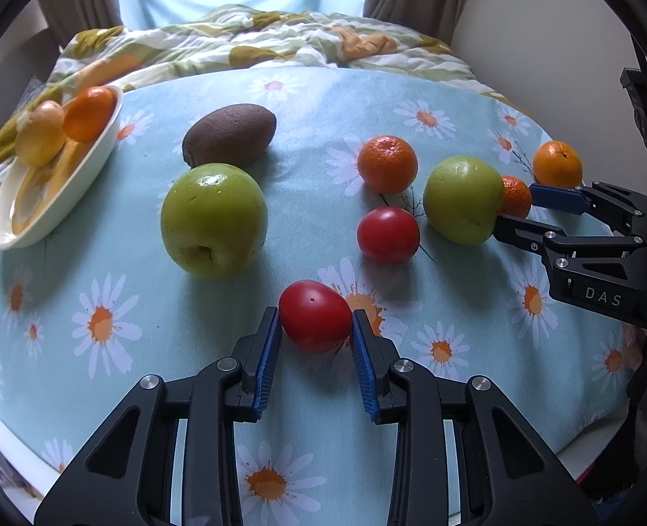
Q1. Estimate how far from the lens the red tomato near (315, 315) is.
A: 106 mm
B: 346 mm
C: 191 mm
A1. A

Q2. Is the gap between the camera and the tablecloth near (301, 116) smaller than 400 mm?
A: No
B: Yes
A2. B

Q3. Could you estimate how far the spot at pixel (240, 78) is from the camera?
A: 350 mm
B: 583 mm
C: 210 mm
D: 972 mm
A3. C

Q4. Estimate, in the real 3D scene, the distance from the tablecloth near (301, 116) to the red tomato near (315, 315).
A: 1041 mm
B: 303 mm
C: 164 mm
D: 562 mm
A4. C

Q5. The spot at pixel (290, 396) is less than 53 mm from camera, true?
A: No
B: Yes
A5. A

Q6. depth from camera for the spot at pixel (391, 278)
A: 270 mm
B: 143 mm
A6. B

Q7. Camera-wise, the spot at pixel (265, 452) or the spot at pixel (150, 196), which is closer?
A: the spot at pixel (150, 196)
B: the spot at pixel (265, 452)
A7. B

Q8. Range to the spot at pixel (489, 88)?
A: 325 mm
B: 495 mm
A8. B

